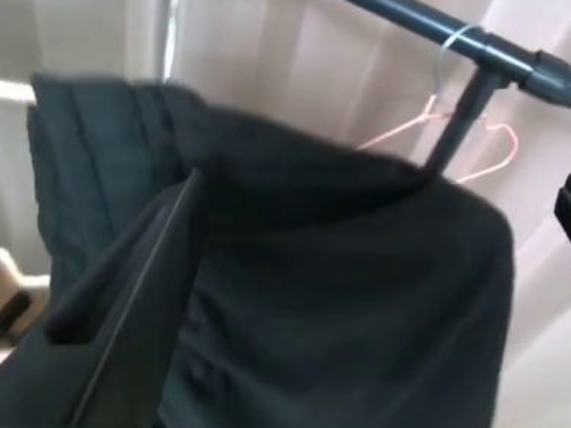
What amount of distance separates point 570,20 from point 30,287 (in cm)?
145.9

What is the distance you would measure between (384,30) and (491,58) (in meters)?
0.294

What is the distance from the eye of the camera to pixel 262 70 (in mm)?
720

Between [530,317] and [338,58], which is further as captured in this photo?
[530,317]

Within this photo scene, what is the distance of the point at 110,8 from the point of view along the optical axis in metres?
0.740

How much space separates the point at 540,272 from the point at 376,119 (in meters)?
0.390

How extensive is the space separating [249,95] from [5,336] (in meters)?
1.003

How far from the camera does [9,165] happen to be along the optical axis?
106.8cm

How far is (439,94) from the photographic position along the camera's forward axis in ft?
2.013

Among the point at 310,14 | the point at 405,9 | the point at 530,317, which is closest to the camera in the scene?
the point at 405,9

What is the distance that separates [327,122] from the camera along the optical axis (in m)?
0.738

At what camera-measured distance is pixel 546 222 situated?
2.290 ft

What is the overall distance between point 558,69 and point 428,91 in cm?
32.1

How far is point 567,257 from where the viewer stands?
724 millimetres

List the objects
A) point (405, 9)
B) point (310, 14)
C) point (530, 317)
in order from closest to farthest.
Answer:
point (405, 9) < point (310, 14) < point (530, 317)

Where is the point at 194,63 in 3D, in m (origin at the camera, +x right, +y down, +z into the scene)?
(-0.136, -0.230, 0.761)

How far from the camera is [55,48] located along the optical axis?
821 millimetres

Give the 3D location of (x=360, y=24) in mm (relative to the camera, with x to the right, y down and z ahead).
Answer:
(99, -246, 618)

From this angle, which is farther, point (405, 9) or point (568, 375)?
point (568, 375)

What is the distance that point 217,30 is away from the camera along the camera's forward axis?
70.1 cm

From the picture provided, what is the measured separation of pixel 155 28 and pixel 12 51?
0.279 m

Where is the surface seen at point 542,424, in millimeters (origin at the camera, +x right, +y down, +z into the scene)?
(613, 506, 1073)

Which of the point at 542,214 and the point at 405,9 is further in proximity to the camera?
the point at 542,214
